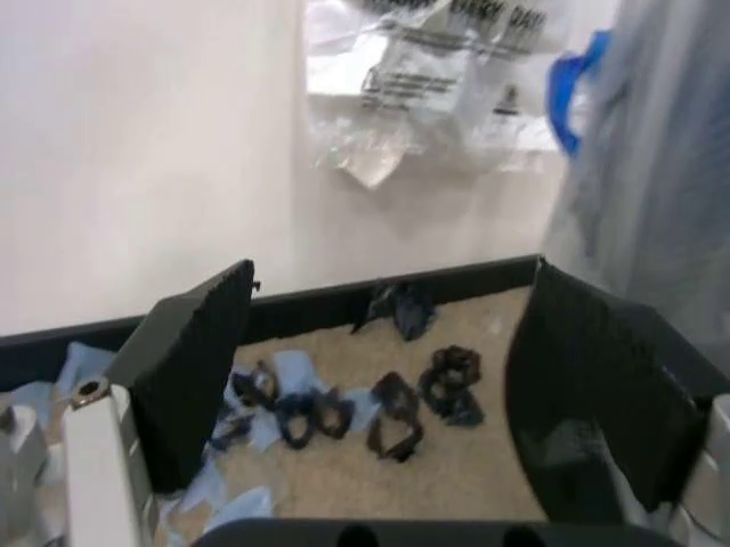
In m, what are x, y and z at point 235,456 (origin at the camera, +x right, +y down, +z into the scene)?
(-0.126, 0.136, 0.369)

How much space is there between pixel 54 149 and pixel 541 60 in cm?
49.9

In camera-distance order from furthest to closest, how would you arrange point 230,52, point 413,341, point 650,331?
point 413,341 → point 230,52 → point 650,331

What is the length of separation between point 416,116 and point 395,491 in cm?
28.5

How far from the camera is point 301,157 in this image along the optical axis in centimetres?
41.0

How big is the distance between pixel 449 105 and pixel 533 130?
0.134 meters

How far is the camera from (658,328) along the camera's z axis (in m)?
0.088

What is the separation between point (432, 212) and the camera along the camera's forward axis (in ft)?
1.723

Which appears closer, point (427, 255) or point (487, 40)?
point (487, 40)

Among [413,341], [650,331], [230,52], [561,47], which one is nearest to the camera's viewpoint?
[650,331]

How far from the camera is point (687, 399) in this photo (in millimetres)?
72

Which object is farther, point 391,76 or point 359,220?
point 359,220

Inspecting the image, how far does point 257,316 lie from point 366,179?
0.638ft

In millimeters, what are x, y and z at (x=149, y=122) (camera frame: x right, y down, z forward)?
(-194, -105, 338)

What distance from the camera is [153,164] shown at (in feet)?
1.158

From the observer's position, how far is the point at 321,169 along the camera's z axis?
0.427 metres

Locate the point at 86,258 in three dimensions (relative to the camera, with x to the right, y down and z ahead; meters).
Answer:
(-0.269, -0.013, 0.360)

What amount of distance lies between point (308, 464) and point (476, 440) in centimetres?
19.7

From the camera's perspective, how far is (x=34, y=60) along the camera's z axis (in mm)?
290

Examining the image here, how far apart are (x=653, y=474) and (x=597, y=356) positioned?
0.024 metres

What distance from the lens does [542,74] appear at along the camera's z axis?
436 mm

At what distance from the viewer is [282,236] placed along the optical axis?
0.441m

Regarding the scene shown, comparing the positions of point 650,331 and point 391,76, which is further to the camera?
point 391,76
